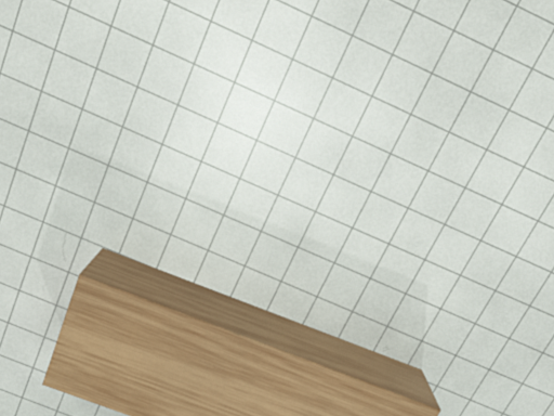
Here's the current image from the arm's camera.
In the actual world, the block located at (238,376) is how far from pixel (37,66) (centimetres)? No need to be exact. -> 11
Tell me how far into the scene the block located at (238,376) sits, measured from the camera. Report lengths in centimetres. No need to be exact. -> 17
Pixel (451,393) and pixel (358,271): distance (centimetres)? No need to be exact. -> 6
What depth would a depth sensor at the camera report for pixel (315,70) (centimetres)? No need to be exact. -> 17
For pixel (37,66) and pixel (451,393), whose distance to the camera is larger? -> pixel (451,393)
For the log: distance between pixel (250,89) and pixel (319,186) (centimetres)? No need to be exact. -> 4
